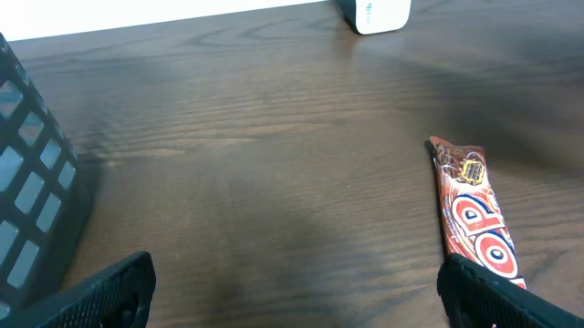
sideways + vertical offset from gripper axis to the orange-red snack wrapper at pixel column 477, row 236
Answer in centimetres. right 13.5 centimetres, down 6.9 centimetres
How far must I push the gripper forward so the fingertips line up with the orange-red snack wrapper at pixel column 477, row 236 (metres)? roughly 0.099 metres
